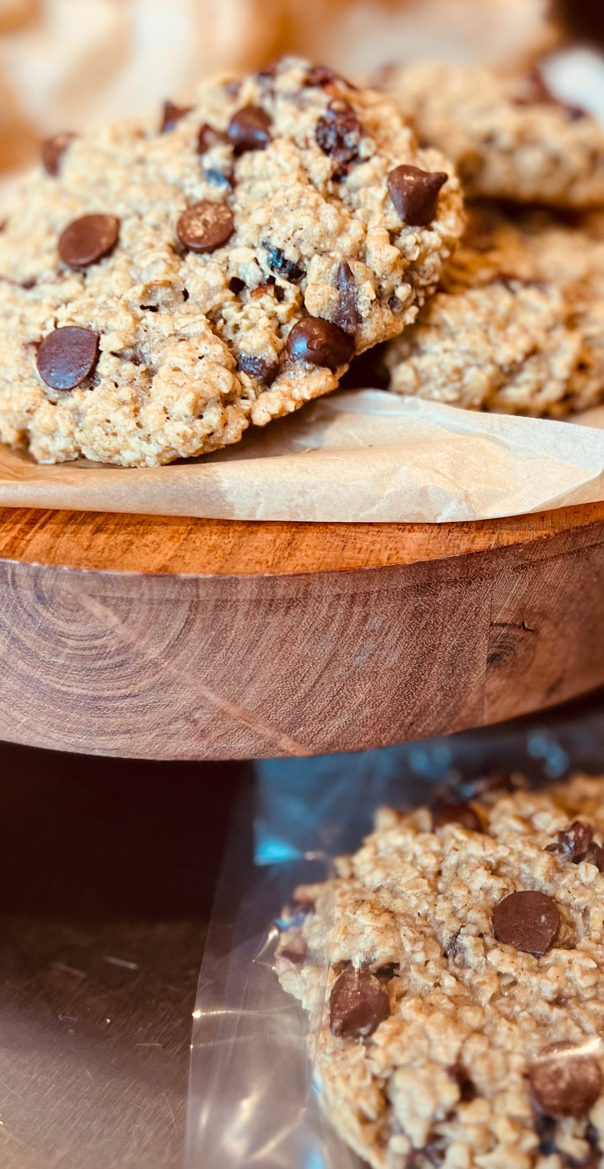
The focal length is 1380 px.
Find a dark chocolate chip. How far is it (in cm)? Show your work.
Location: (564, 1080)
Edge pixels: (560, 1043), (568, 1115)
Span in pixels = √((568 - 560)² + (1115 - 1043)²) = 72 px
Actual span ≈ 1.0 cm
Depth = focal length · actual span / span in pixels = 1380 · 1.0 / 72 = 19.2 cm
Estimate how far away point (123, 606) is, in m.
0.201
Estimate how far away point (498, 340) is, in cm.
23.6
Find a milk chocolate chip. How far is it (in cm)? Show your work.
Location: (357, 1004)
Edge pixels: (352, 1038), (362, 971)
Span in pixels = √((362 - 352)² + (1038 - 971)²) = 68 px
Actual span ≈ 1.0 cm
Depth = focal length · actual span / span in pixels = 1380 · 1.0 / 68 = 20.3 cm
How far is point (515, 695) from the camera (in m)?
0.232
